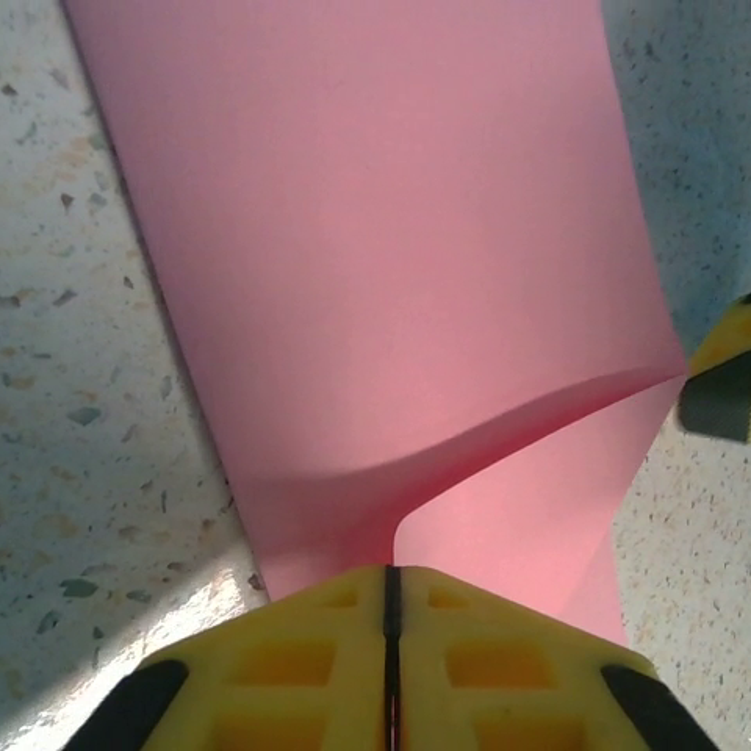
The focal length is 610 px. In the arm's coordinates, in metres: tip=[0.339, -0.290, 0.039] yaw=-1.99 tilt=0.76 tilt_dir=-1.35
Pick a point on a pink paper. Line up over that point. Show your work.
Pink paper: pixel (387, 196)
Going straight down, the gripper lands at: (309, 552)
Error right in the picture ≈ 0.016 m
Error up in the picture ≈ 0.069 m
Picture right, in the arm's axes = (cos(yaw), sin(yaw)) = (cos(-1.99), sin(-1.99)) = (-0.407, -0.913)
Picture up, in the arm's axes = (-sin(yaw), cos(yaw)) = (0.913, -0.407)
Move = error right · picture right + error up · picture up = 0.016 · (-0.407, -0.913) + 0.069 · (0.913, -0.407) = (0.056, -0.043) m
Goal = tip + move = (0.339, -0.290) + (0.056, -0.043) = (0.395, -0.333) m
Distance to move = √(0.056² + (-0.043)²) = 0.071 m
Lined up already (within 0.02 m)? 0.071 ≥ 0.02, so no
